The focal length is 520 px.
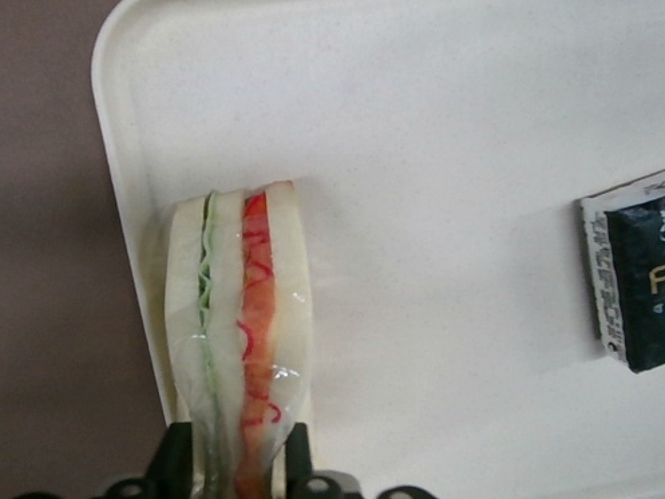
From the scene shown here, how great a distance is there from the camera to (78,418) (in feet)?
0.721

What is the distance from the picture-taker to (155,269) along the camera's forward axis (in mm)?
207

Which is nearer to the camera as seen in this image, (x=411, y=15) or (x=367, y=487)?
(x=411, y=15)

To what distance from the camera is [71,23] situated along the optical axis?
0.602 ft

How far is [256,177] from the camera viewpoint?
205mm

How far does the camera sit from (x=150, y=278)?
20.6 centimetres

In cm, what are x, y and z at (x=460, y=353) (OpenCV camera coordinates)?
(5.8, 4.7, 23.8)

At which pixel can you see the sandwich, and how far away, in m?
[238, 305], 0.144 m

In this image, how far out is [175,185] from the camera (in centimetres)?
20.1

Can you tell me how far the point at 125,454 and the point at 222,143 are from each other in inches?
5.67

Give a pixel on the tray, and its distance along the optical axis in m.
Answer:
[451,117], 0.211 m

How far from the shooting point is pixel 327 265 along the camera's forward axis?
0.218 m

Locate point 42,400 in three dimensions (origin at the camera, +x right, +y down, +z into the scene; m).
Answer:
(-0.124, 0.065, 0.216)

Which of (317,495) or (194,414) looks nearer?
(317,495)

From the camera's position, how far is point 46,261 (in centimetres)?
20.2

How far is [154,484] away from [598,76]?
0.218 m

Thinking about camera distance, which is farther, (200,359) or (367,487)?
(367,487)

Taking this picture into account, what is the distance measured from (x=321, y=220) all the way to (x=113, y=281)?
0.089 m
